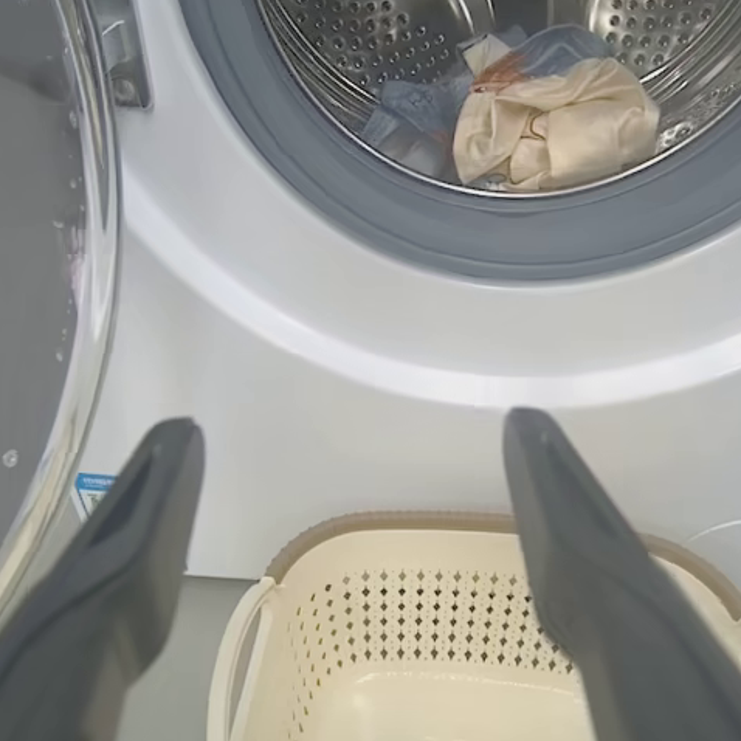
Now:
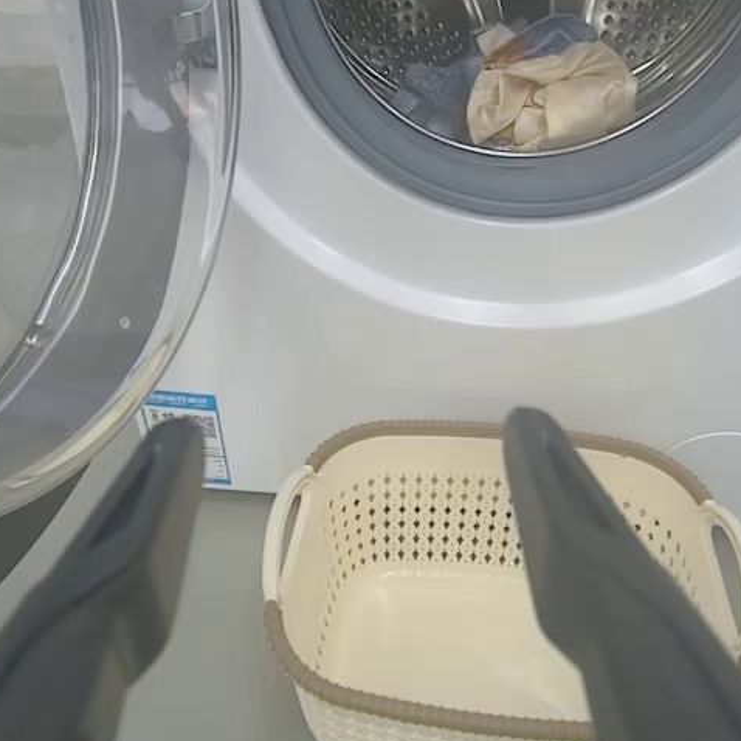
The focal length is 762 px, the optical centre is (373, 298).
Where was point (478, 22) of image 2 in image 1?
[466, 29]
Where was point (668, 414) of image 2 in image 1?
[694, 499]
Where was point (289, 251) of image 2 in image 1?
[238, 322]
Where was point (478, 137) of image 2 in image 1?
[467, 174]
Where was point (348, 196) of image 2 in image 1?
[308, 255]
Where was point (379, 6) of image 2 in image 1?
[352, 8]
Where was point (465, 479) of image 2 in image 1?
[458, 575]
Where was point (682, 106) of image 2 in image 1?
[719, 144]
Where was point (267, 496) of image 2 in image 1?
[231, 577]
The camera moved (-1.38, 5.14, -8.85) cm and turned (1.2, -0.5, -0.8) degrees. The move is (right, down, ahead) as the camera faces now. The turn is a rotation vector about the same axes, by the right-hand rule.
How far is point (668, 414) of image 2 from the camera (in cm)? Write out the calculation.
In image 1: (694, 499)
Lens distortion: small
With the camera's turn undone = (694, 499) rotated by (-1.2, 0.5, 0.8) degrees = (701, 522)
Shift in y = 522 - 414 = 108 px
Pixels from centre = 522 - 298 = 224 px
Depth = (focal length * move down - pixels from centre * move ahead) / shift = (762 * 5.14 - 224 * (-8.85)) / 108 = (3916.68 - (-1982.4)) / 108 = 5899.08 / 108 = 54.6 cm
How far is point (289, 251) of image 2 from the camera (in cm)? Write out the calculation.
In image 1: (238, 322)
Lens distortion: small
With the camera's turn undone = (238, 322) rotated by (-1.2, 0.5, 0.8) degrees = (244, 336)
Shift in y = 336 - 251 = 85 px
Pixels from centre = 336 - 298 = 38 px
Depth = (focal length * move down - pixels from centre * move ahead) / shift = (762 * 5.14 - 38 * (-8.85)) / 85 = (3916.68 - (-336.3)) / 85 = 4252.98 / 85 = 50.0 cm
